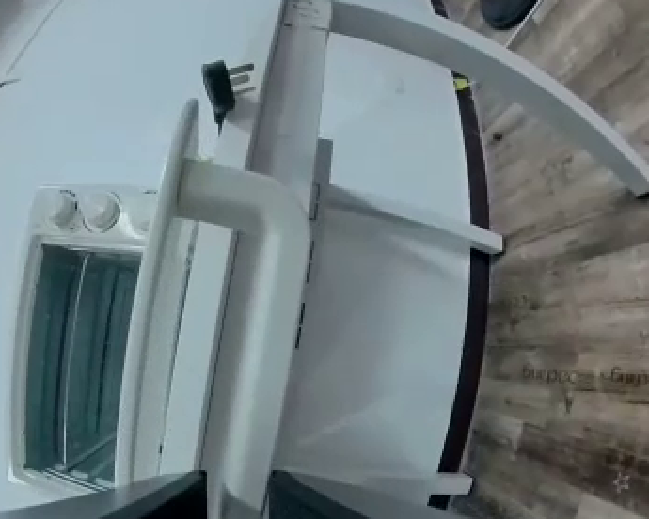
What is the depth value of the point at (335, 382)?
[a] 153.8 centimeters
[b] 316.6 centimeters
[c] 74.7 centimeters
[c] 74.7 centimeters
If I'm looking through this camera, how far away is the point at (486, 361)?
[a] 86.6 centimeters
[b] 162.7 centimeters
[a] 86.6 centimeters
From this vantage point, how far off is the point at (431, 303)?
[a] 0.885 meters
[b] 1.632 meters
[a] 0.885 meters
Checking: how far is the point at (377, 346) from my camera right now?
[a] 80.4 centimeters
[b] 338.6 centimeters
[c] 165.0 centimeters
[a] 80.4 centimeters
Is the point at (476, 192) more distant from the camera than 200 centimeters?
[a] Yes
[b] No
[b] No
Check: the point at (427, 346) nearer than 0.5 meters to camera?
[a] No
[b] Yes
[a] No
